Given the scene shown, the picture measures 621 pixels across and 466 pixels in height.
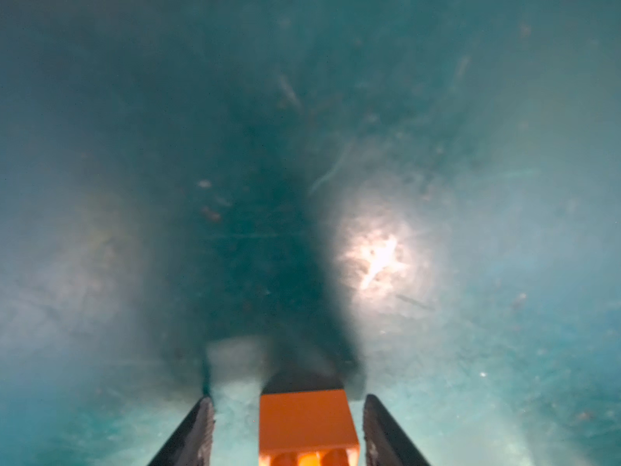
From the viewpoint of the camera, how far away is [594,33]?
0.196 feet

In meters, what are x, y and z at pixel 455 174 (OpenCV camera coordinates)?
(0.035, -0.013, 0.068)

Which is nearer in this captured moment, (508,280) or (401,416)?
(508,280)

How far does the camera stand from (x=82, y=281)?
6.4cm

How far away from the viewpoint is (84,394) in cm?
8.0

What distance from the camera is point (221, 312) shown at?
0.245 feet

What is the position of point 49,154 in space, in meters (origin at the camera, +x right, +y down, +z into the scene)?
(-0.056, -0.016, 0.052)

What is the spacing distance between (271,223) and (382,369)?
0.066 metres

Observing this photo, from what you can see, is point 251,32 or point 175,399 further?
point 175,399

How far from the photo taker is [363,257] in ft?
0.242

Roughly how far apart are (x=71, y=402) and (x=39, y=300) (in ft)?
0.138

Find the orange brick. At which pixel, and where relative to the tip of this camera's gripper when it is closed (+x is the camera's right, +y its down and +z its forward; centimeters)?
(306, 428), offset (0.7, 0.5, -1.0)

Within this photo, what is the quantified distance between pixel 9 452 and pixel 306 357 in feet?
0.400

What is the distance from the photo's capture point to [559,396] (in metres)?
0.114

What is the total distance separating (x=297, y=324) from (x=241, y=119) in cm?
5.6

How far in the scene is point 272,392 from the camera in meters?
0.092

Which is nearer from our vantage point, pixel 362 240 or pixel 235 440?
pixel 362 240

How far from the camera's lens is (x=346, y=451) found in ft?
0.261
